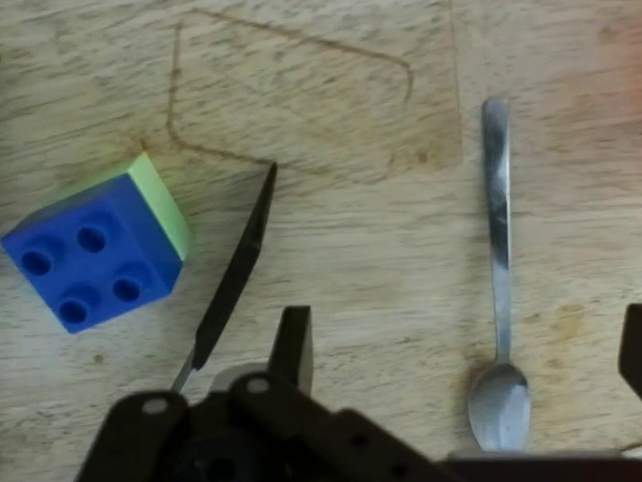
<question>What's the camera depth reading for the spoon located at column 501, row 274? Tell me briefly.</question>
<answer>Looks like 20.4cm.</answer>
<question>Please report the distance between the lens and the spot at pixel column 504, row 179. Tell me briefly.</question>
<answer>Depth: 19.0cm.</answer>
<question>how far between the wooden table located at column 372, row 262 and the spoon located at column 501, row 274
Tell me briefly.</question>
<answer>Somewhere around 4.7cm.</answer>
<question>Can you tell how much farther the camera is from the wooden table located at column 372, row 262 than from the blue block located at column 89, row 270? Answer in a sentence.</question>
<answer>My estimate is 4.7cm.</answer>
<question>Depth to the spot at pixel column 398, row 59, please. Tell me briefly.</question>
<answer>17.5cm.</answer>
